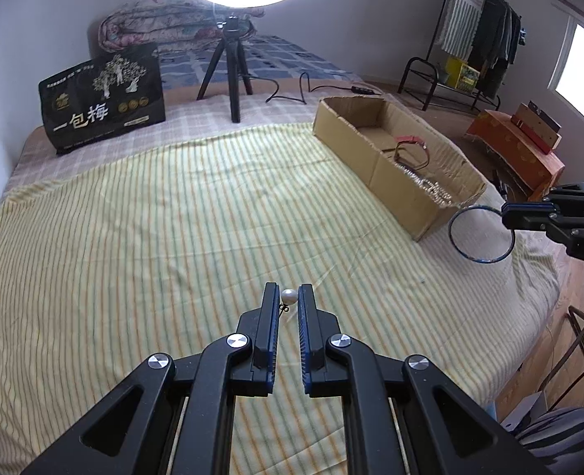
**Report the depth value at the cardboard box at (372, 164). In centimeters, please. Number only.**
30.3

**What is the distance between the camera and the black snack bag at (104, 97) in centimeters? Number only.**
29.3

**What's the distance from my viewpoint to the spot at (197, 249) in centimeters? Number only.**
23.9

**I'd like to know how much farther the striped sheet at (161, 233) is than the spot at (150, 288) from where the camera is. In centimeters, please. Number only.**
3.7

**How much distance separates the camera from the tripod at (232, 69) in centimeters? Number only.**
36.8

